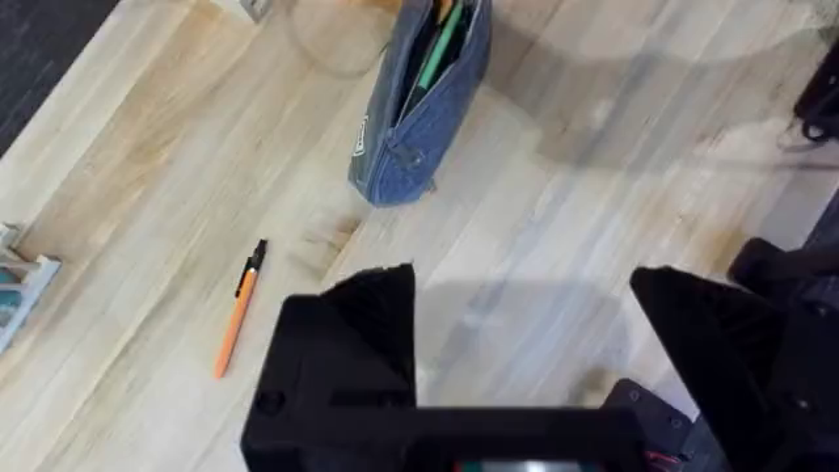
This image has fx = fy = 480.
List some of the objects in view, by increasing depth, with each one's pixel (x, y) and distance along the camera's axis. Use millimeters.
1. blue denim pencil case: [397, 152], 415 mm
2. orange pen: [244, 291], 486 mm

